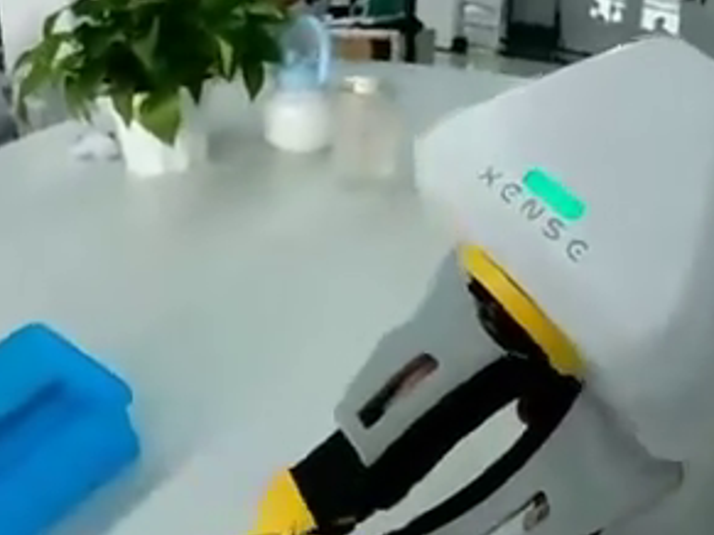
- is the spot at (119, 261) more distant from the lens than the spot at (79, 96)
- no
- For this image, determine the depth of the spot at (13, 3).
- ~251.2 cm
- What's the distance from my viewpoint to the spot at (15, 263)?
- ~49.0 cm
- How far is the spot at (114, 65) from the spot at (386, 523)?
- ~61.1 cm
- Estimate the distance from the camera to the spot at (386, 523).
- ~25.9 cm
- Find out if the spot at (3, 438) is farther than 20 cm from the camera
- yes
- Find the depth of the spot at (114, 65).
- ~58.1 cm
